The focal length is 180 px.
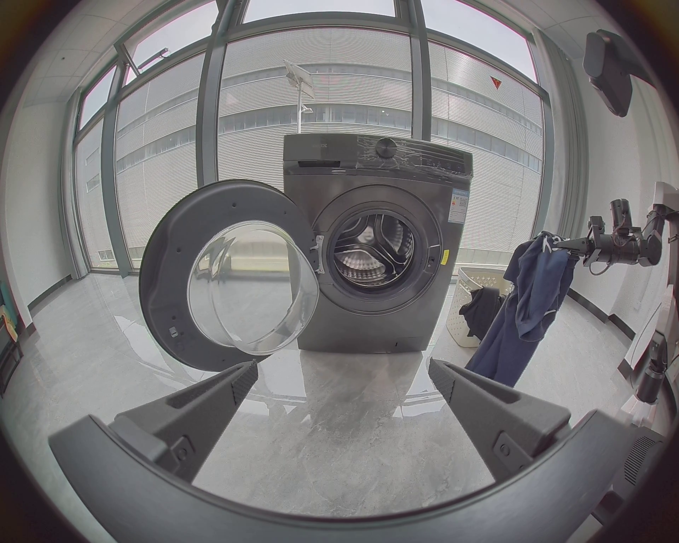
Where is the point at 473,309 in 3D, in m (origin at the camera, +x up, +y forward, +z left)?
(-0.163, 0.669, -0.574)

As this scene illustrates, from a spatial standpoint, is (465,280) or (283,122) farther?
(283,122)

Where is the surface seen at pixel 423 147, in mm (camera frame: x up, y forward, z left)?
(359, 443, -244)

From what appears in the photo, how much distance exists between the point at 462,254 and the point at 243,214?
1677mm

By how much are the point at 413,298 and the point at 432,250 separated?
191 millimetres

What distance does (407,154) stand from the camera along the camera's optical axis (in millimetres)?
450

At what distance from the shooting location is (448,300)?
47.05 inches

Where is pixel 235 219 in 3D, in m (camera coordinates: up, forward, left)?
(0.100, 0.317, 0.200)

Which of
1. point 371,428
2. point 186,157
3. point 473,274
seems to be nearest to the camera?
point 371,428

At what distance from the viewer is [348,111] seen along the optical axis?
0.986 m

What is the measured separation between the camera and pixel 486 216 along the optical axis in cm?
127.2

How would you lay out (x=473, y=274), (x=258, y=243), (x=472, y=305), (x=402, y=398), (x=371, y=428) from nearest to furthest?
1. (x=258, y=243)
2. (x=371, y=428)
3. (x=402, y=398)
4. (x=472, y=305)
5. (x=473, y=274)

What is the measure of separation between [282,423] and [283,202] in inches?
26.58

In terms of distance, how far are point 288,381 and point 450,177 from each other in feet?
2.997

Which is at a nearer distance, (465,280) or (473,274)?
(465,280)

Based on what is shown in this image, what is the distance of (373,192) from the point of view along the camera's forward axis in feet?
1.670

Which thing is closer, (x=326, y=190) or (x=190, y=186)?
(x=326, y=190)

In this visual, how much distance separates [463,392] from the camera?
6.4 centimetres

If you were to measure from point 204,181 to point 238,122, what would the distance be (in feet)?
1.629

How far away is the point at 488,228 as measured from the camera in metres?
1.318

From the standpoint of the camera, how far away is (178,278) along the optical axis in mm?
250

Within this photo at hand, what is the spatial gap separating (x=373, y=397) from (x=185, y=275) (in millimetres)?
691

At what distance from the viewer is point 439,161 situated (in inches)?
17.74
